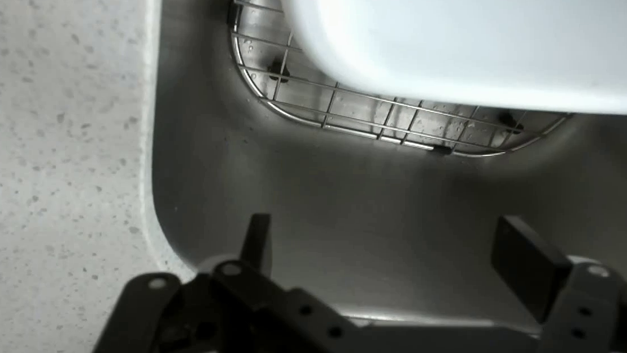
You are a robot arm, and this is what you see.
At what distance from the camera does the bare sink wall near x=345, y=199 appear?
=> 37.7 centimetres
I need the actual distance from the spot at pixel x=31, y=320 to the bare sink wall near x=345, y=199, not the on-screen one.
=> 24.7 centimetres
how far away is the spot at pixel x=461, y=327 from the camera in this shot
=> 9.6 centimetres
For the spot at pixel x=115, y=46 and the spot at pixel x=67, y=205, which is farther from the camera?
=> the spot at pixel x=67, y=205
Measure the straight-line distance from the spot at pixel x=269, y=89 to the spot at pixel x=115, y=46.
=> 27.9 centimetres
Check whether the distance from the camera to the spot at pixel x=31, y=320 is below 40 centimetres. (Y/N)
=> Y
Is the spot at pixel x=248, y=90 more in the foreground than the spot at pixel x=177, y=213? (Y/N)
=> N
